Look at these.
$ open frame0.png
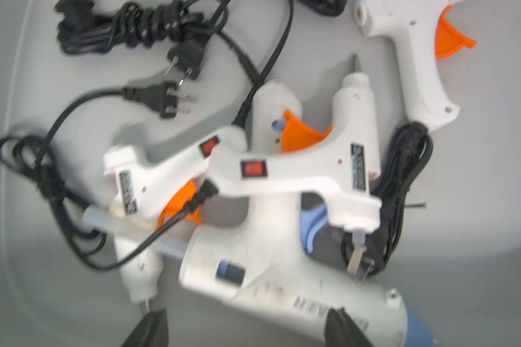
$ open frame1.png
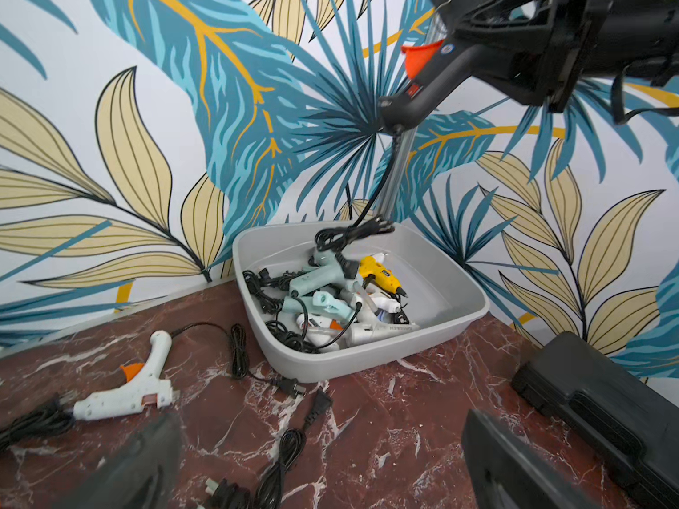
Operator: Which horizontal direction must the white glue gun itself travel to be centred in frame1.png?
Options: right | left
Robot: right
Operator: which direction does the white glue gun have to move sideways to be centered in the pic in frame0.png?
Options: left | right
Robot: left
